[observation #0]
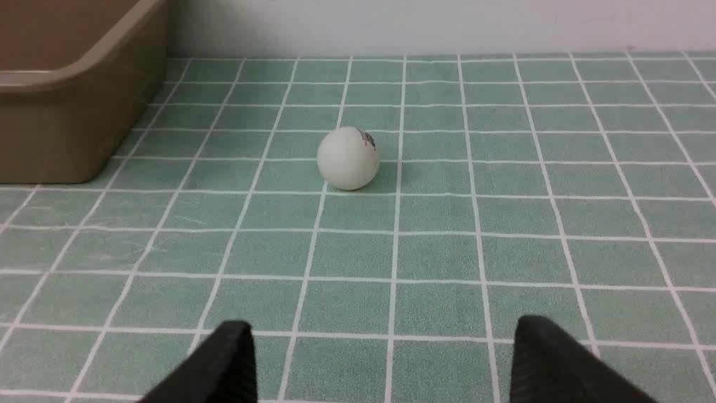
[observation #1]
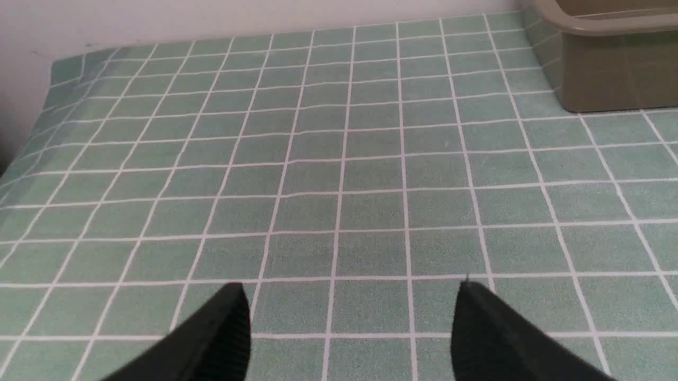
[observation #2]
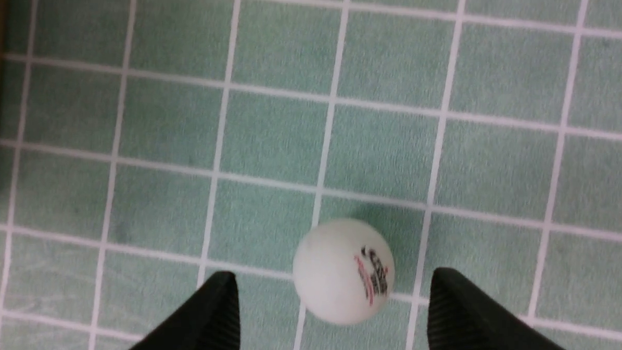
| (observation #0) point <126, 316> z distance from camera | 33.8 centimeters |
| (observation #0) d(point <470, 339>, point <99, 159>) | 28.3 centimeters |
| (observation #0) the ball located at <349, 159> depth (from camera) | 40.1 centimeters |
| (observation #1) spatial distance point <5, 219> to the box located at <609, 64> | 49.0 centimeters |
